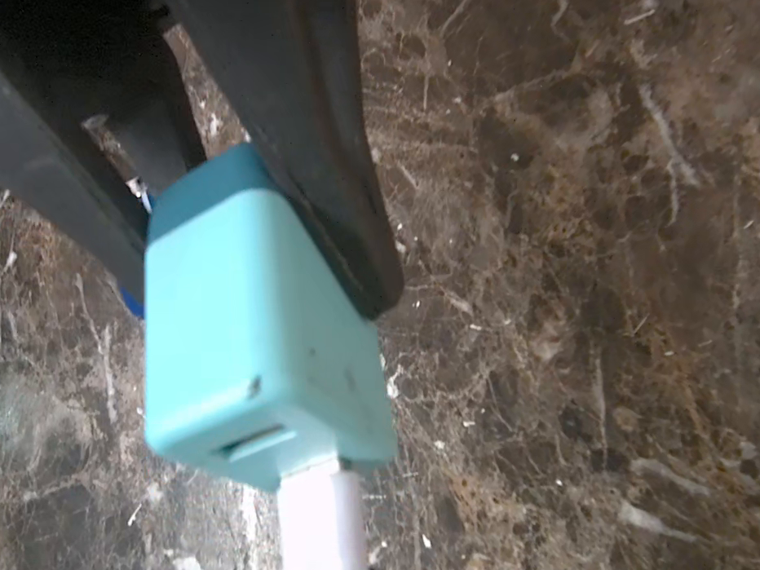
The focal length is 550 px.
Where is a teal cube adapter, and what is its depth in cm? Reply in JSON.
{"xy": [263, 349], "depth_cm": 6.9}
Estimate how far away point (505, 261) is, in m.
0.231
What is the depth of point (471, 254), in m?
0.237
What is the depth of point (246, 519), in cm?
23.5
